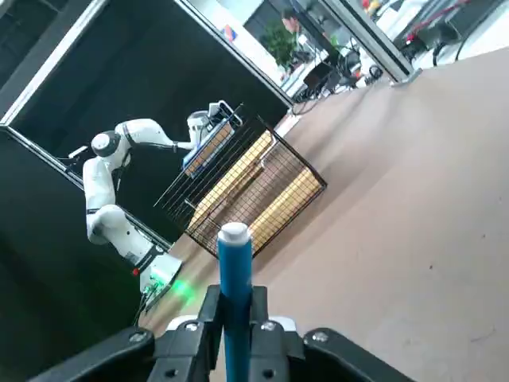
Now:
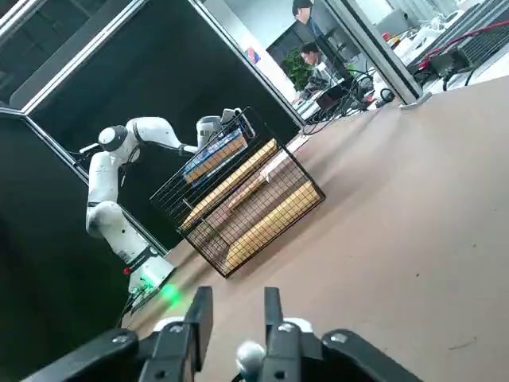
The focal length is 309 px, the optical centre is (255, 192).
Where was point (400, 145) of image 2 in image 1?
[396, 127]
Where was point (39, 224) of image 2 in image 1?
[41, 237]
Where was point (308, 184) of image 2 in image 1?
[307, 172]
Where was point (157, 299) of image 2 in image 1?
[170, 296]
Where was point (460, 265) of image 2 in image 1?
[471, 256]
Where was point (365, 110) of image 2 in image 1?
[354, 87]
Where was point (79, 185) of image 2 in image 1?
[73, 190]
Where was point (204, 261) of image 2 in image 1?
[211, 255]
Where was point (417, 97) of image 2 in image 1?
[407, 73]
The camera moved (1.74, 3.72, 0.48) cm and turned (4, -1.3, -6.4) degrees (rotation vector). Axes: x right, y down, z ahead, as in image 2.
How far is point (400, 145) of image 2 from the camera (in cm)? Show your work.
In image 1: (396, 127)
Lens distortion: small
Without the rotation = (396, 127) rotated by (-4, 1.3, 6.4) degrees = (408, 165)
Parallax in y = 165 - 145 = 20 px
Pixels from centre = 165 - 192 = -27 px
Depth = (focal length * move down - pixels from centre * move ahead) / parallax = (309 * 3.72 - (-27) * 0.48) / 20 = (1149.48 - (-12.96)) / 20 = 1162.44 / 20 = 58.1 cm
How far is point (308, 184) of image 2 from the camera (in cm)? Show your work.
In image 1: (307, 172)
Lens distortion: small
Without the rotation = (307, 172) rotated by (-4, 1.3, 6.4) degrees = (315, 200)
Parallax in y = 200 - 184 = 16 px
Pixels from centre = 200 - 192 = 8 px
Depth = (focal length * move down - pixels from centre * move ahead) / parallax = (309 * 3.72 - 8 * 0.48) / 16 = (1149.48 - 3.84) / 16 = 1145.64 / 16 = 71.6 cm
